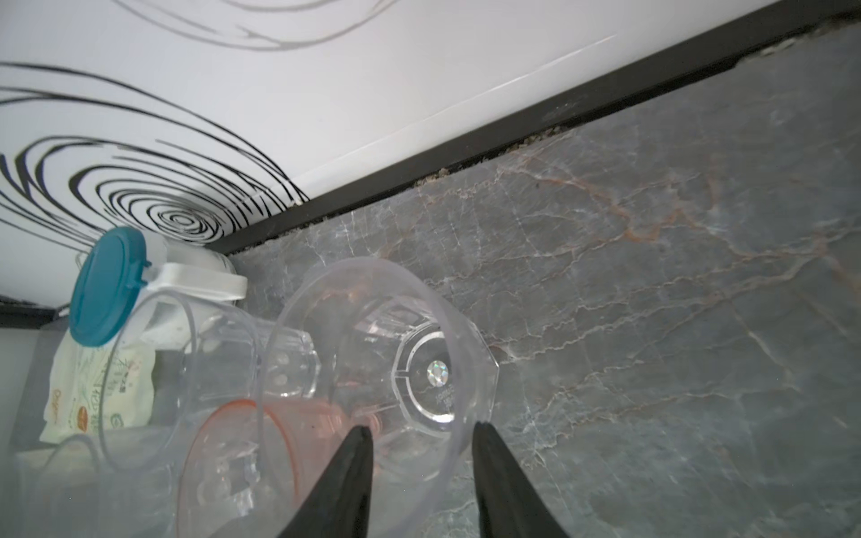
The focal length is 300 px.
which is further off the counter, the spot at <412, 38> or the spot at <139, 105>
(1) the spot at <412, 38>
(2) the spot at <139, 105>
(2)
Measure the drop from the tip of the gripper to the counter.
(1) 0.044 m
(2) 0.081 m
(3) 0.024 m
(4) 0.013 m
(2)
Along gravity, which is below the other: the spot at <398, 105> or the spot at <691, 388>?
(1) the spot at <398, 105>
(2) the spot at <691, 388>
(2)
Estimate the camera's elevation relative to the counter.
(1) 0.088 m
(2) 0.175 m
(2)
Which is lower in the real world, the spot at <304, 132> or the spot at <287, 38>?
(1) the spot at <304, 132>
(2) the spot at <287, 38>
(1)
